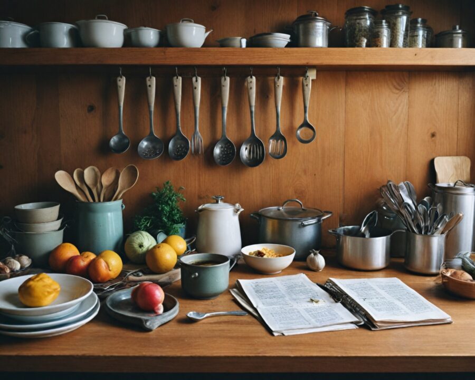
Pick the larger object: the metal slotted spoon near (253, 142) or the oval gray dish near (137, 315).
Going with the metal slotted spoon.
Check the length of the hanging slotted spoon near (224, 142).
I'd say 1 ft.
